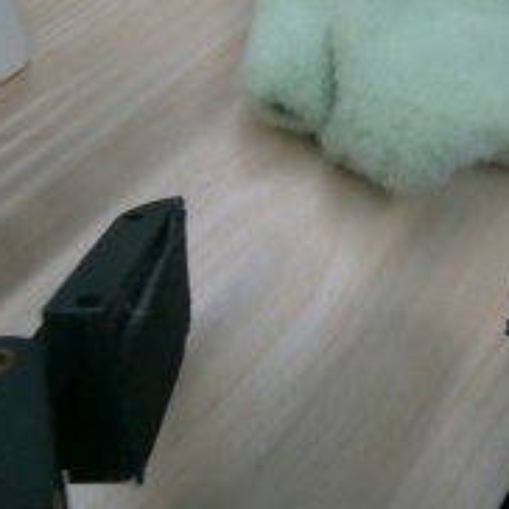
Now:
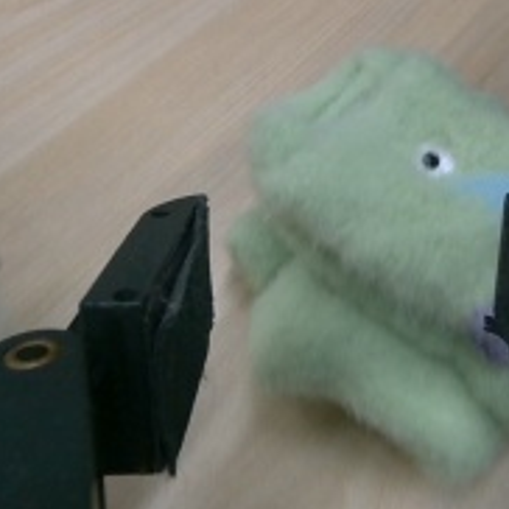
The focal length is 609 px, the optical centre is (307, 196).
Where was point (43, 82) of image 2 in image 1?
out of view
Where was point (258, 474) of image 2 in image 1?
[258, 171]
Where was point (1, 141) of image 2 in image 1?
out of view
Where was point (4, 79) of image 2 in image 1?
out of view
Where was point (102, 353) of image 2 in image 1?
on the gripper
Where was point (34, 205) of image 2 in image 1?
out of view
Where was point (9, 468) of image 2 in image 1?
on the gripper
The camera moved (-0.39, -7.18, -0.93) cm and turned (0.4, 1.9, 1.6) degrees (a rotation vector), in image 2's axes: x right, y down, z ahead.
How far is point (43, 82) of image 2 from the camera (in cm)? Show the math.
In image 1: out of view, so can't triangulate
Depth ≈ 20.3 cm
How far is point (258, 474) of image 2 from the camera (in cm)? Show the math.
In image 1: (258, 171)
Lens distortion: small
With the camera's turn undone = (258, 171) rotated by (-0.4, -1.9, -1.6) degrees = (237, 177)
Shift in y = 177 − 474 = -297 px
Pixels from centre = 177 − 196 = -19 px
Depth = (focal length × move down − pixels from centre × move ahead) ÷ shift = (609 × (-7.18) − (-19) × (-0.93)) ÷ (-297) = (-4372.62 − 17.67) ÷ (-297) = -4390.29 ÷ (-297) = 14.8 cm
